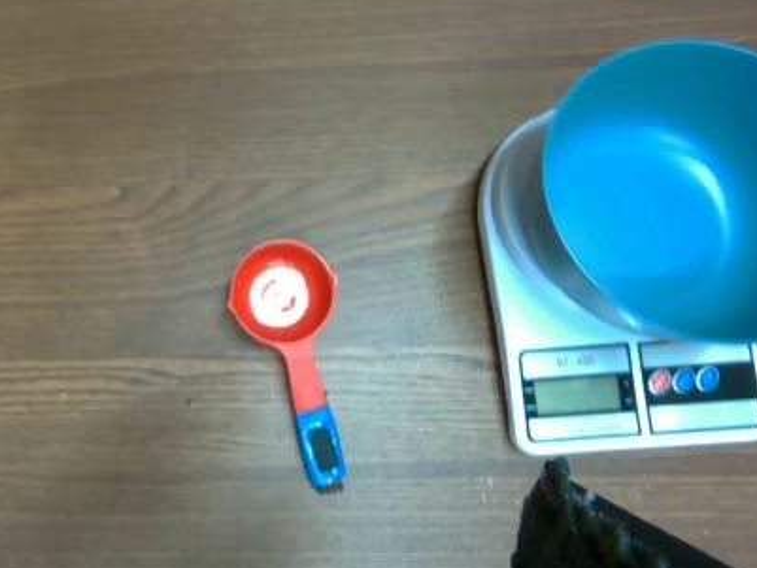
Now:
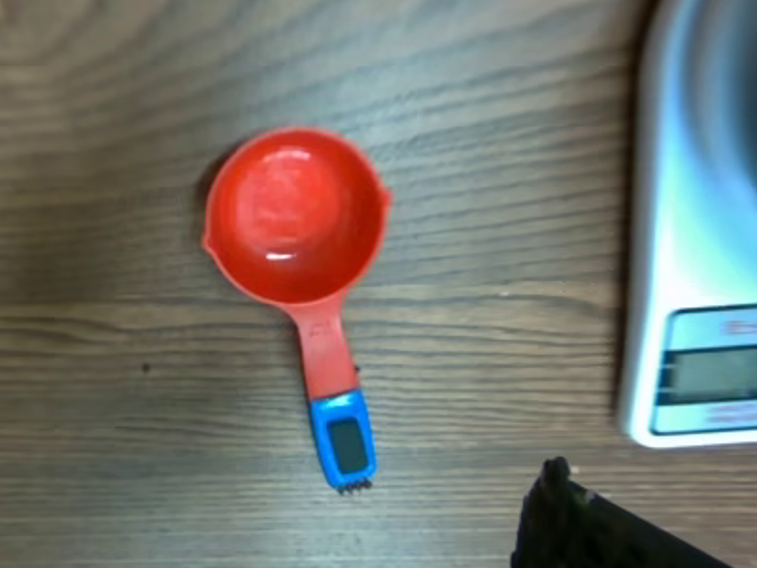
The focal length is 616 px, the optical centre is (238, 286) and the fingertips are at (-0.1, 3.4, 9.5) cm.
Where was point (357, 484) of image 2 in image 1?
[334, 486]
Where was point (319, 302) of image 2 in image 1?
[300, 342]
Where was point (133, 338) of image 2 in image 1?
[181, 381]
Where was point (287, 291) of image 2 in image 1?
[279, 334]
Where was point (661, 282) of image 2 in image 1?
[509, 332]
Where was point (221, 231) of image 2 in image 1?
[239, 300]
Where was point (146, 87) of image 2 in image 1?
[196, 232]
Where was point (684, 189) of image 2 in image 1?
[509, 276]
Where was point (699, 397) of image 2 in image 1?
[555, 412]
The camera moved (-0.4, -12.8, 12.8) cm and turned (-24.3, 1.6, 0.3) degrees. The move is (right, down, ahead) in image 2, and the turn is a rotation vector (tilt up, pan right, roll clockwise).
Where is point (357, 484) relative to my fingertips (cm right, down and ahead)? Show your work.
Same point in image 1: (334, 486)
Lens distortion: small
With the camera's turn undone = (334, 486) rotated by (24.3, -1.6, -0.3) degrees = (313, 217)
Disparity in y = 217 - 484 = -267 px
Pixels from centre = 217 - 286 = -69 px
Depth = (focal length × move down - pixels from centre × move ahead) / disparity = (616 × (-12.8) - (-69) × 12.8) / (-267) = (-7884.8 - (-883.2)) / (-267) = -7001.6 / (-267) = 26.2 cm
Right of the camera = (x - centre x) × depth / focal length = (357 - 238) × 26.2 / 616 = 5.1 cm
Down from the camera = (y - centre y) × depth / focal length = (484 - 286) × 26.2 / 616 = 8.4 cm
From the fingertips = (right, down, depth) - fingertips = (5.1, 8.4, 26.2) - (-0.1, 3.4, 9.5) = (5.2, 5.0, 16.7) cm
Would closing now pinch that exact spot? no
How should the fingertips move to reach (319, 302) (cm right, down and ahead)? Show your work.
Same point in image 1: (300, 342)
Lens distortion: small
With the camera's turn undone = (300, 342) rotated by (24.3, -1.6, -0.3) degrees = (285, 72)
Disparity in y = 72 - 302 = -230 px
Pixels from centre = 72 - 286 = -214 px
Depth = (focal length × move down - pixels from centre × move ahead) / disparity = (616 × (-12.8) - (-214) × 12.8) / (-230) = (-7884.8 - (-2739.2)) / (-230) = -5145.6 / (-230) = 22.4 cm
Right of the camera = (x - centre x) × depth / focal length = (319 - 238) × 22.4 / 616 = 2.9 cm
Down from the camera = (y - centre y) × depth / focal length = (302 - 286) × 22.4 / 616 = 0.6 cm
From the fingertips = (right, down, depth) - fingertips = (2.9, 0.6, 22.4) - (-0.1, 3.4, 9.5) = (3.0, -2.8, 12.9) cm
Would closing now pinch that exact spot? no
